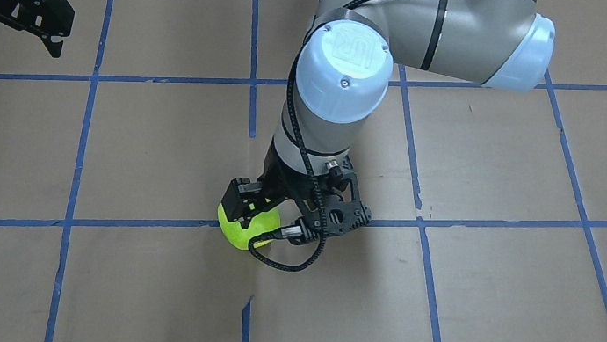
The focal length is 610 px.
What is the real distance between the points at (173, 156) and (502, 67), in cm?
51.3
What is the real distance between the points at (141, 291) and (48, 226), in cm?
16.3
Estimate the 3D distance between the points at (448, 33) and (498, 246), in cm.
41.3
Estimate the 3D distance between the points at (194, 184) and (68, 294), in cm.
21.8
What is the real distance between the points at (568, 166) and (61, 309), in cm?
74.3
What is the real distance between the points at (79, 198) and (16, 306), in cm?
16.0
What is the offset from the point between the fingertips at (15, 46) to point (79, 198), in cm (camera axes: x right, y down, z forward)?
-1.6, 18.2, 22.9
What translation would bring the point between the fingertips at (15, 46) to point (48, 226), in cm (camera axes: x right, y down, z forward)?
-5.0, 21.7, 20.5
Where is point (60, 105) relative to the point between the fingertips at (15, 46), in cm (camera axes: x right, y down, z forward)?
-7.2, 4.7, 30.2
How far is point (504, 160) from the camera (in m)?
0.922
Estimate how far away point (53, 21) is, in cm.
56.4
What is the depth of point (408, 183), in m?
0.899
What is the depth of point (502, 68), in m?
0.562
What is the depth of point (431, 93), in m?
0.977
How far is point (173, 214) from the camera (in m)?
0.855
